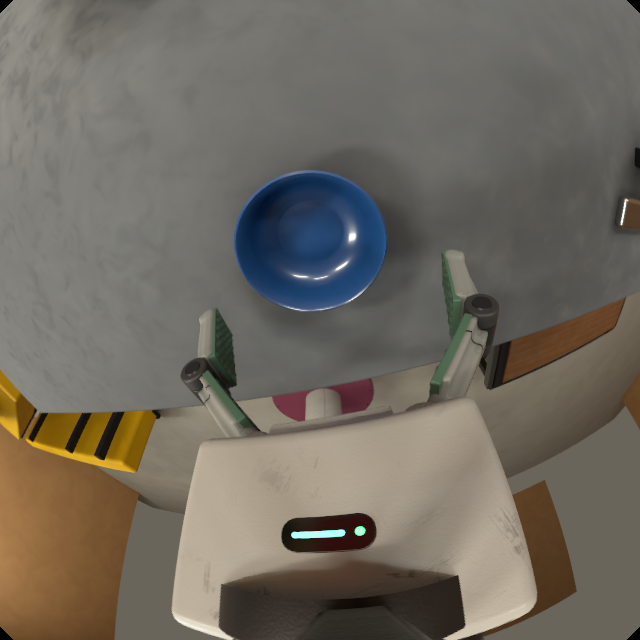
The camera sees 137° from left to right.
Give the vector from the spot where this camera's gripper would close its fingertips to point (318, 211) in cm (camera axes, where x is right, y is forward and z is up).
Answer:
(-0.6, -1.1, 4.8)

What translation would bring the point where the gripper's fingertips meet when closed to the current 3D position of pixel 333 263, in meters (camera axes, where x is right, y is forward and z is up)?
(0.003, 0.007, 0.020)

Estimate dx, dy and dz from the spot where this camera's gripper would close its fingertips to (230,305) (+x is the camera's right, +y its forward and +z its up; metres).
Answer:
(-0.073, 0.035, -0.004)

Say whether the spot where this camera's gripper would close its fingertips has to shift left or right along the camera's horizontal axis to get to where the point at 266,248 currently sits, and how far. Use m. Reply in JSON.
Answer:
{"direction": "left", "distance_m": 0.038}

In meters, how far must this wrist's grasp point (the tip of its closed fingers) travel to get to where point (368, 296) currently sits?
0.04

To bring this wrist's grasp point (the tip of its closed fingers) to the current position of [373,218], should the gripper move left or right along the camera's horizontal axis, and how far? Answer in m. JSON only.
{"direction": "right", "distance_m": 0.022}

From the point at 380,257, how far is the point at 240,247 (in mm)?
74

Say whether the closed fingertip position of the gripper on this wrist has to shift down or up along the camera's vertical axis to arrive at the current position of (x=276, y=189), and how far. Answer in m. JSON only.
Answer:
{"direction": "up", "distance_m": 0.052}

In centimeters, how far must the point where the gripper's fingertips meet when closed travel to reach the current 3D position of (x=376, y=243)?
4.1

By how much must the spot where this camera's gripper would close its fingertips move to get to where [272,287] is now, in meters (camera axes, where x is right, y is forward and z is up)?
(-0.034, -0.003, 0.004)

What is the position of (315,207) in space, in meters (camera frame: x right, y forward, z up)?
(-0.003, 0.145, 0.065)

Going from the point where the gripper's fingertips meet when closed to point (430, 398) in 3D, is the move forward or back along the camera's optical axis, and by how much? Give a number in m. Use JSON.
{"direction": "back", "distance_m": 0.077}

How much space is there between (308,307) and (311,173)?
0.08m

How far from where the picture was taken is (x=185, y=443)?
6.780 feet

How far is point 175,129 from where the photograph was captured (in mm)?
114

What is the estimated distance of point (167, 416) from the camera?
1786 millimetres

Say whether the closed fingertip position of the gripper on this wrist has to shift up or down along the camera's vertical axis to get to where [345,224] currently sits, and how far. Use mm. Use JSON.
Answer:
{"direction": "up", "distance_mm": 41}

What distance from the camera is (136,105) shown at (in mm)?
99

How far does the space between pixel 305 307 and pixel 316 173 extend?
0.249 ft

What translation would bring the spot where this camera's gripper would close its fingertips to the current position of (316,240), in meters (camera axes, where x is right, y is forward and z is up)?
(-0.008, 0.000, 0.033)
